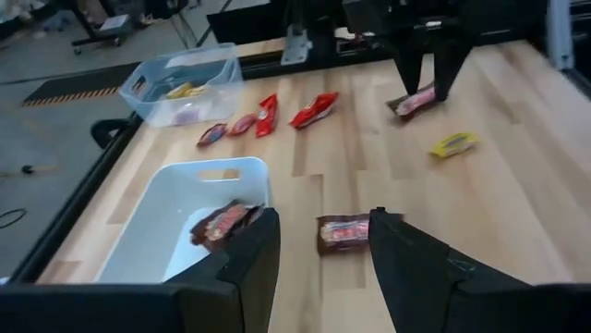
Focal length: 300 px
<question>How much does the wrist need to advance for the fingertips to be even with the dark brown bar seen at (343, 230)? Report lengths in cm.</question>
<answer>17.2</answer>
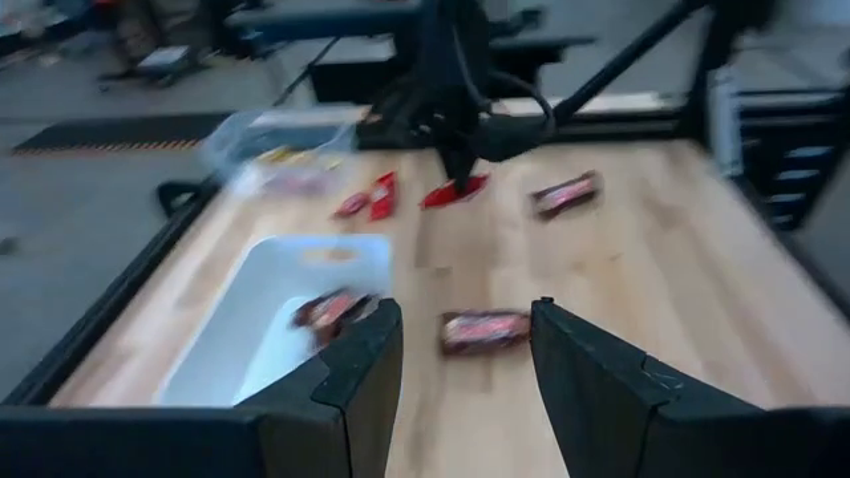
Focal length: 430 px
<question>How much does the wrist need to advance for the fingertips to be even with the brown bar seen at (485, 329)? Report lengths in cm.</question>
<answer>23.8</answer>
